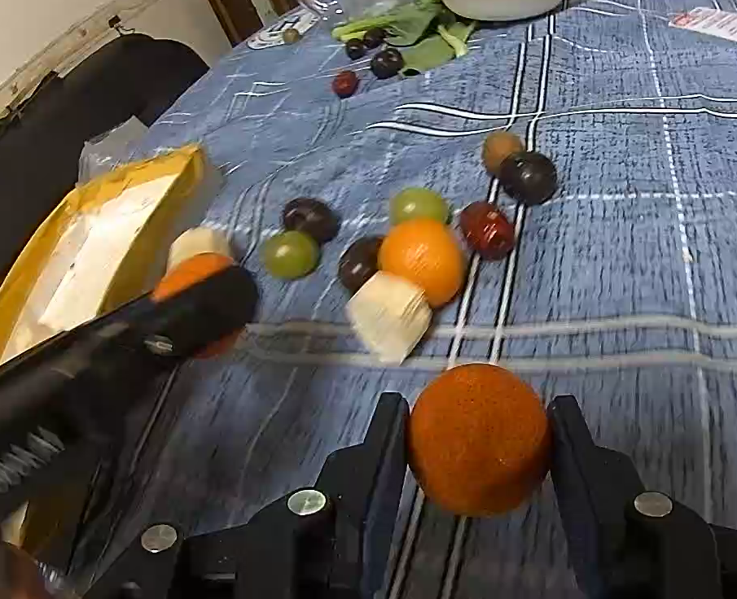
The surface at (678, 120) appears at a camera distance of 21.1 cm.
As far as I can tell, the surface at (405, 578) is 13.4 cm from the camera.
The range from the camera to the surface at (373, 114) is 32.7 cm.
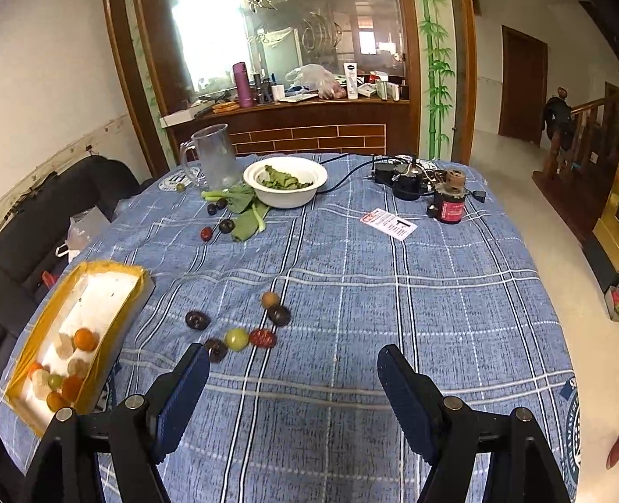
The surface at (293, 440) appears at a camera distance of 19.5 cm.
As far as I can tell, the surface at (353, 167) is 60.0 cm from the camera.
The range from the camera to the surface at (268, 266) is 37.1 cm.
